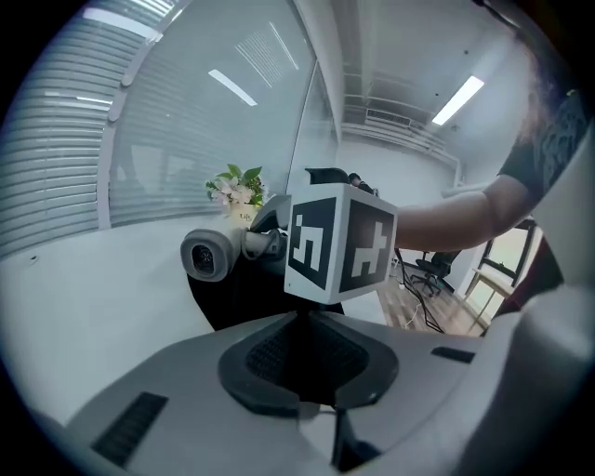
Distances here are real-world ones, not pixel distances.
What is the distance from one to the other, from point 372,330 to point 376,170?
355.5cm

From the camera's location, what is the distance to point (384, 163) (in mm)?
2659

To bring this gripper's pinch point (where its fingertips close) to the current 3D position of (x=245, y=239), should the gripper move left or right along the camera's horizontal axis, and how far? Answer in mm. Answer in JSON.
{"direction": "left", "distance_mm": 93}

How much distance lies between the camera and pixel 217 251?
14.6 centimetres

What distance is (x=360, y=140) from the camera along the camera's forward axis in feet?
8.895

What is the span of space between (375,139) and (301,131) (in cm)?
267.0

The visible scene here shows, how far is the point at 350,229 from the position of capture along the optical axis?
75 mm

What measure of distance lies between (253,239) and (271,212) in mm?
56

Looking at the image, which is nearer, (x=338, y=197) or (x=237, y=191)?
(x=338, y=197)

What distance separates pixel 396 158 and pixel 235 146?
11.451 feet

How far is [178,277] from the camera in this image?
5.94 inches

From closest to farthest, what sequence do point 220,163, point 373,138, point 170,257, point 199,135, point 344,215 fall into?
point 344,215 < point 170,257 < point 199,135 < point 220,163 < point 373,138

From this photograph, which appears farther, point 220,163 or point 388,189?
point 388,189

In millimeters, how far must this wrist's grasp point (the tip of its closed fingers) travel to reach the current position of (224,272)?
110

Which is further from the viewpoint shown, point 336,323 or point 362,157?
point 362,157

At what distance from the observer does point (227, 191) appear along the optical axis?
361 millimetres

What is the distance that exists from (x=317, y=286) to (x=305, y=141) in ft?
4.888

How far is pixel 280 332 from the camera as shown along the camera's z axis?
78 millimetres

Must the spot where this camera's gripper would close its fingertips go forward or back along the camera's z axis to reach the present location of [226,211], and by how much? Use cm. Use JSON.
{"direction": "forward", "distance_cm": 31.1}

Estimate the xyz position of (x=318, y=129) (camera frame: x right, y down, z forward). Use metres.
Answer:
(0.220, -1.336, 1.435)

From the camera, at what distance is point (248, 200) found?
42.8 centimetres

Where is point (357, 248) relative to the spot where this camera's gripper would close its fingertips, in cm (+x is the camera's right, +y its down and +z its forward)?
(2.6, -4.8, -3.0)

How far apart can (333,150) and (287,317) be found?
3.081 m

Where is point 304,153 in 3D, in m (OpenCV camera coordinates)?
(0.042, -0.855, 1.265)

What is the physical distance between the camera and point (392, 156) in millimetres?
2563

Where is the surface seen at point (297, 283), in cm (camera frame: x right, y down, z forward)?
(-0.2, 3.3, 10.4)

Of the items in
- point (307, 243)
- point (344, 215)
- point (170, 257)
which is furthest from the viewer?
point (170, 257)
